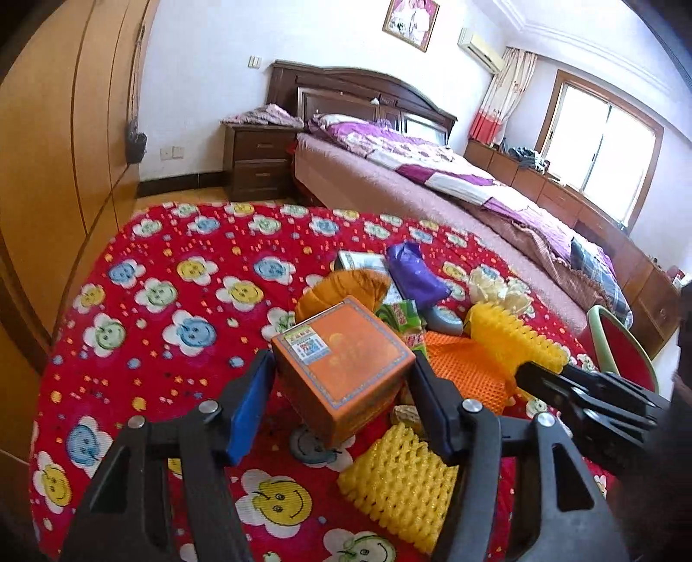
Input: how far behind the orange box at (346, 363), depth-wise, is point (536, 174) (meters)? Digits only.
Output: 2.13
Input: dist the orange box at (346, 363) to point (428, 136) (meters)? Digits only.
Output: 2.89
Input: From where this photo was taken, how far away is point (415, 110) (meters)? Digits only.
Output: 2.12
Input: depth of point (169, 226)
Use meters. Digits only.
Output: 0.26
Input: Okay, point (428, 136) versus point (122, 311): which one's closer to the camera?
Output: point (122, 311)
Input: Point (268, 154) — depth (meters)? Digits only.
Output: 1.47
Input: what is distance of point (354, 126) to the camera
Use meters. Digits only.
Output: 1.48
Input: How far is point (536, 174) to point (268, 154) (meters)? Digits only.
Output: 2.81
